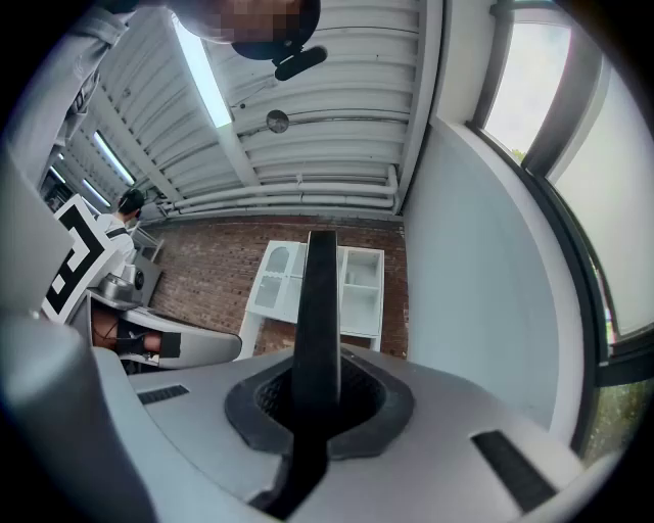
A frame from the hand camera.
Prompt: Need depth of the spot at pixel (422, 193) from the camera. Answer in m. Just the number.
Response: 1.15

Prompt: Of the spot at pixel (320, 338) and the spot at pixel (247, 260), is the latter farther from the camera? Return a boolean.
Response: true

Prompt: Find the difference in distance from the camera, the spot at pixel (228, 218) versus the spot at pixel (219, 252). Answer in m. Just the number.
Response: 0.29

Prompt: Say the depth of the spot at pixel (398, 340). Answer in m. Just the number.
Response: 1.13

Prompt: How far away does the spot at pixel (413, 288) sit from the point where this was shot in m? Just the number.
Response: 1.20

